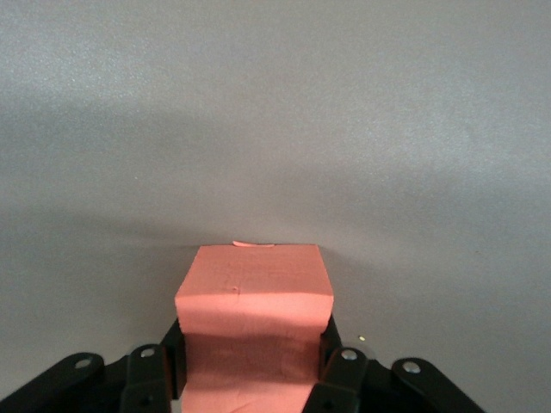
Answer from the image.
What depth would a depth sensor at the camera report for the surface at (63,107)?
The surface at (63,107) sits about 15.9 centimetres away.
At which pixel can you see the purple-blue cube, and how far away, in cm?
I can't see the purple-blue cube here.
Tell me if the orange block is beyond 20 centimetres from the camera. (Y/N)
N
